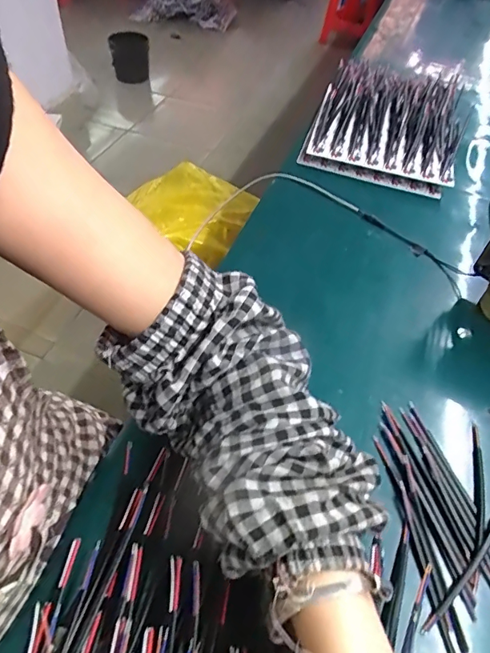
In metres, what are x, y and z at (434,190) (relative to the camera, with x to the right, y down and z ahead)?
(0.251, -0.181, 0.627)

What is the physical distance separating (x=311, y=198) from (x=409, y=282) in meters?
0.17

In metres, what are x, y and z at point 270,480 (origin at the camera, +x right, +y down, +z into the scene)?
(0.013, 0.078, 0.239)

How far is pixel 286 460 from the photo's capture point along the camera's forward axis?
0.786ft

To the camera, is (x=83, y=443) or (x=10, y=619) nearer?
(x=10, y=619)

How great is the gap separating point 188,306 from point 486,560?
0.28 m

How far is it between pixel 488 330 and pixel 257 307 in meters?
0.36

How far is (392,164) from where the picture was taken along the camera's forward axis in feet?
2.10

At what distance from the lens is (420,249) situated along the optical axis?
0.56 meters

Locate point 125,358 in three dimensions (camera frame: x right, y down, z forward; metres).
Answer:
(-0.067, 0.018, 0.263)

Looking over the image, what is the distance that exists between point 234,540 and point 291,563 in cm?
2.8

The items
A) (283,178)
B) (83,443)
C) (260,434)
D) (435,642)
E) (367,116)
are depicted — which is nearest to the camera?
(260,434)

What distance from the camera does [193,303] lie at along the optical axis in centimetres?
26.7

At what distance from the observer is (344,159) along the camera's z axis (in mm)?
651

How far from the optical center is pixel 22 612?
30.4cm

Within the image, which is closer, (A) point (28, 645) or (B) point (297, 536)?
(B) point (297, 536)

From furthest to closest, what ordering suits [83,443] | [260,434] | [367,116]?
[367,116]
[83,443]
[260,434]

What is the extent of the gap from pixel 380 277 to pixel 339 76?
0.42 meters

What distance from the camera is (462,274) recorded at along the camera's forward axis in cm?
52.8

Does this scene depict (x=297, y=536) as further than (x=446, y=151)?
No

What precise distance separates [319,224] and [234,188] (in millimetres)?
514

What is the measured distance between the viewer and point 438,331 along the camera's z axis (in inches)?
20.71

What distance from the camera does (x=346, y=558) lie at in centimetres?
22.4
